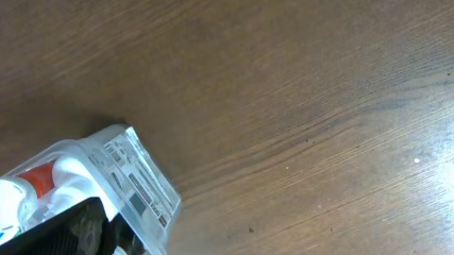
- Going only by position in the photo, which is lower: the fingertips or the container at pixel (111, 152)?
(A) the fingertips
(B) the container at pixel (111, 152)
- A
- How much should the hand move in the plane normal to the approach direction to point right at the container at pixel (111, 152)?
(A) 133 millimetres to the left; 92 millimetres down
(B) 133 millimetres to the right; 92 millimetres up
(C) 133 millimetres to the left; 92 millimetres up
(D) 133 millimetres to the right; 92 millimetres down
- A
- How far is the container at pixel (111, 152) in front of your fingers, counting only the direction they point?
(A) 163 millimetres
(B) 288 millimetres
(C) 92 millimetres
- A
